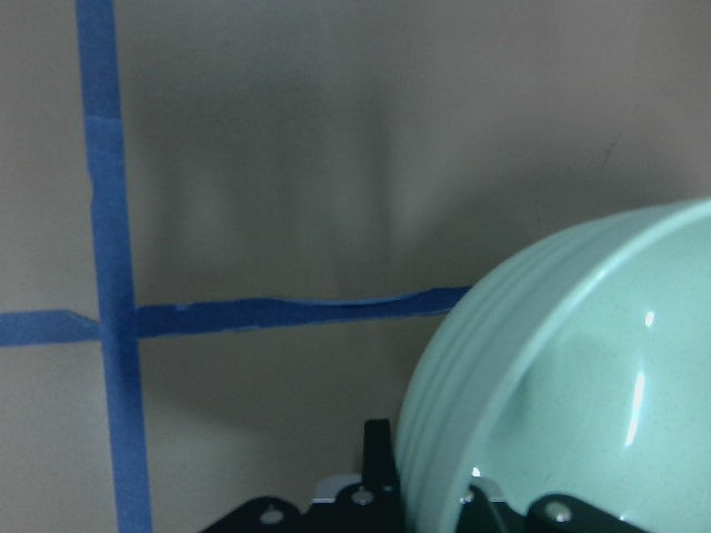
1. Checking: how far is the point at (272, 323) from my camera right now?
About 6.6 in.
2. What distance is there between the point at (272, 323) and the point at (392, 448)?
They're about 2.1 in apart.
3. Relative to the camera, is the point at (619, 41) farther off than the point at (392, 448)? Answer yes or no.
Yes
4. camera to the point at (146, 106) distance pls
The point at (146, 106) sits about 6.0 in away.
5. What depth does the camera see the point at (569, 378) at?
6.9 in, roughly.
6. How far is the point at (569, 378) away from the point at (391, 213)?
About 3.2 in.
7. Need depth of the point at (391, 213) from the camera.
I'd estimate 6.8 in.
